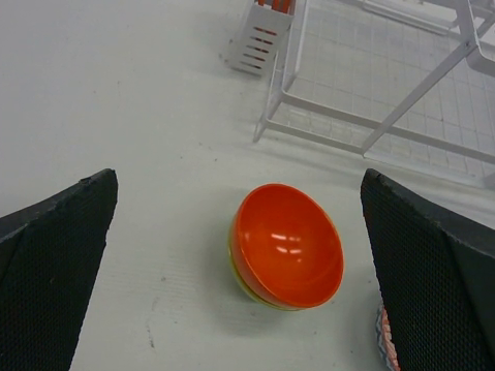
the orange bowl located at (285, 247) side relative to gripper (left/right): right
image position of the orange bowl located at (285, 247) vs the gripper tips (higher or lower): lower
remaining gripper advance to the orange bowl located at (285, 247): 3.7 inches
